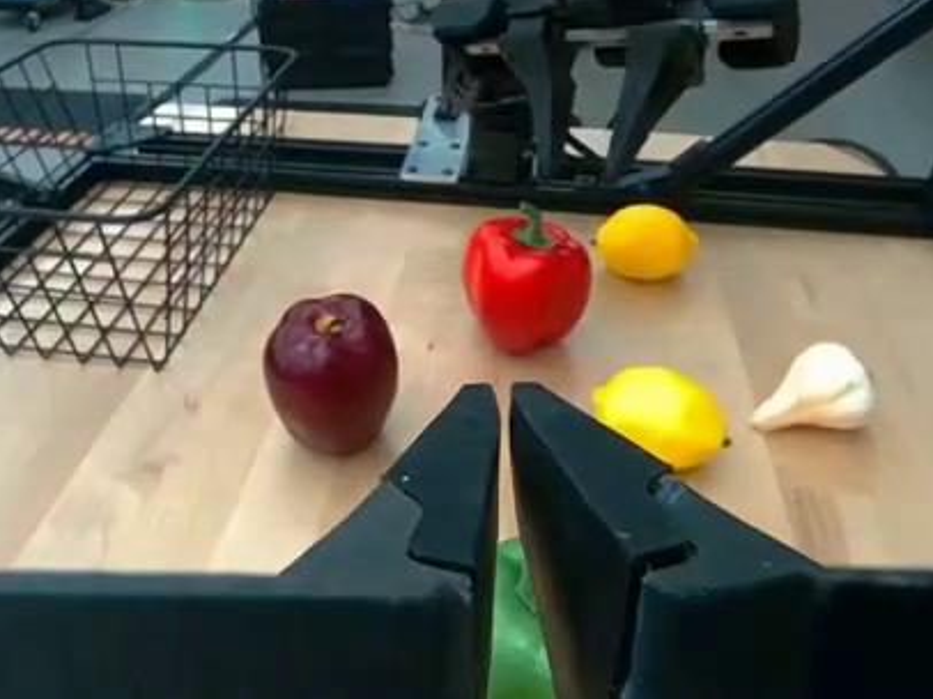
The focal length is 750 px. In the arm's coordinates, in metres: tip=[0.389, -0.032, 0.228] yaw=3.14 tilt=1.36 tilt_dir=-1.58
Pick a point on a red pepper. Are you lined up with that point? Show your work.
Red pepper: at (527, 265)
Where the gripper would land if lowered straight down: below the image
Error right in the image ≈ 0.050 m
Error up in the image ≈ 0.299 m
Image right, in the arm's axes = (cos(yaw), sin(yaw)) = (cos(3.14), sin(3.14)) = (-1.000, 0.002)
Image up, in the arm's axes = (-sin(yaw), cos(yaw)) = (-0.002, -1.000)
Move = error right * image right + error up * image up = 0.050 * (-1.000, 0.002) + 0.299 * (-0.002, -1.000) = (-0.051, -0.299) m
New position = tip + move = (0.389, -0.032) + (-0.051, -0.299) = (0.338, -0.331) m
Distance to move = sqrt((-0.051)^2 + (-0.299)^2) = 0.303 m
Lined up (within 0.02 m)? 0.303 >= 0.02, so no
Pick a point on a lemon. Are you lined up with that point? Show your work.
Lemon: at (656, 405)
Where the gripper would land if lowered straight down: below the image
Error right in the image ≈ 0.110 m
Error up in the image ≈ 0.213 m
Image right, in the arm's axes = (cos(yaw), sin(yaw)) = (cos(3.14), sin(3.14)) = (-1.000, 0.002)
Image up, in the arm's axes = (-sin(yaw), cos(yaw)) = (-0.002, -1.000)
Move = error right * image right + error up * image up = 0.110 * (-1.000, 0.002) + 0.213 * (-0.002, -1.000) = (-0.110, -0.213) m
New position = tip + move = (0.389, -0.032) + (-0.110, -0.213) = (0.279, -0.245) m
Distance to move = sqrt((-0.110)^2 + (-0.213)^2) = 0.240 m
Lined up (within 0.02 m)? 0.240 >= 0.02, so no
